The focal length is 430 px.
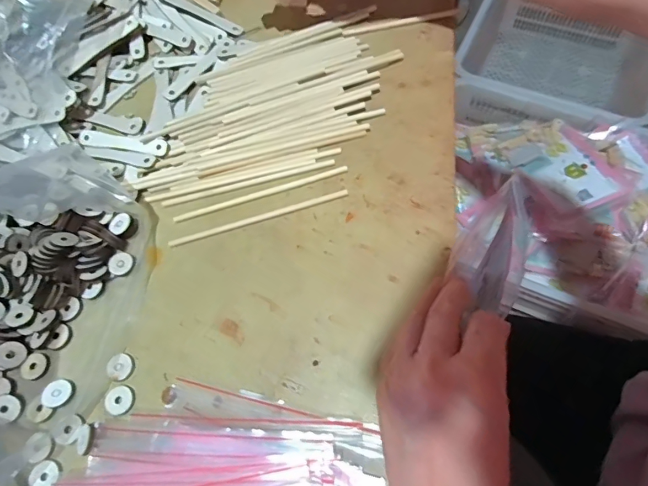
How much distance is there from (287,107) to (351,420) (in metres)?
0.262

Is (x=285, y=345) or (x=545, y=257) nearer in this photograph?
(x=285, y=345)

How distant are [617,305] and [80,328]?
0.827 metres

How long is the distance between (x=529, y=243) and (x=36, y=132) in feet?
2.506

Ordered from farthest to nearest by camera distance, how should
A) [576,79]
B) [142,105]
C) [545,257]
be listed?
[576,79] → [545,257] → [142,105]

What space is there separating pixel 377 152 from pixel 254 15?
0.226 meters

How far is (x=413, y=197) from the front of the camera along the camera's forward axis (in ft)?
1.128

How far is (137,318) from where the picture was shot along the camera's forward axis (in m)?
0.330

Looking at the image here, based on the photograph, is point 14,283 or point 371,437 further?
point 14,283

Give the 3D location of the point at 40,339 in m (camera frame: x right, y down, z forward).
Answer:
(-0.211, 0.072, 0.326)

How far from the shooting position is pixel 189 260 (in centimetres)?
34.6

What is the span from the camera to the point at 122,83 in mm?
434

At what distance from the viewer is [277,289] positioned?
0.326 m

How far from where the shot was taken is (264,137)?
0.375 m

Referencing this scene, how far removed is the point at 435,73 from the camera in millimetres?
395

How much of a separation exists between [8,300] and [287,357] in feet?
0.742

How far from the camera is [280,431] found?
0.279m

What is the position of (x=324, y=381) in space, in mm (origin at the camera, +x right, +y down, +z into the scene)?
(1, 94, 294)

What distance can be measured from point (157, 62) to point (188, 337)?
0.284 m

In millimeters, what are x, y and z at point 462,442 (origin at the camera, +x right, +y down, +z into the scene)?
(69, 99, 213)

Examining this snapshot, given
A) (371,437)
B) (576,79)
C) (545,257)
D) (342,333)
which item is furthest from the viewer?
(576,79)

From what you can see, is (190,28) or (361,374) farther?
(190,28)

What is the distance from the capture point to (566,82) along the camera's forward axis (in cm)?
88.6
